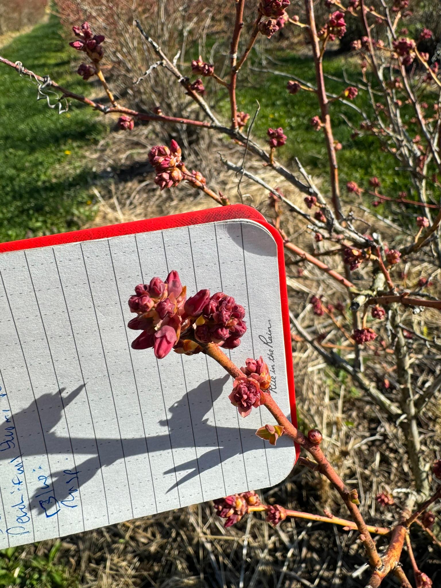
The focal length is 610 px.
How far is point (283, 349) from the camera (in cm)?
22.3
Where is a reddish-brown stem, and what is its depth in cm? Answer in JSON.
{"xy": [310, 448], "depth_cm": 21.0}
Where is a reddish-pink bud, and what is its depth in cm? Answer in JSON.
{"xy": [246, 395], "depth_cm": 17.8}
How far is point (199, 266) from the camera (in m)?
0.21
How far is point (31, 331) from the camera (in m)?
0.21
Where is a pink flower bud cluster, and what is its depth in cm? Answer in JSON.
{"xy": [188, 320], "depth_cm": 16.9}
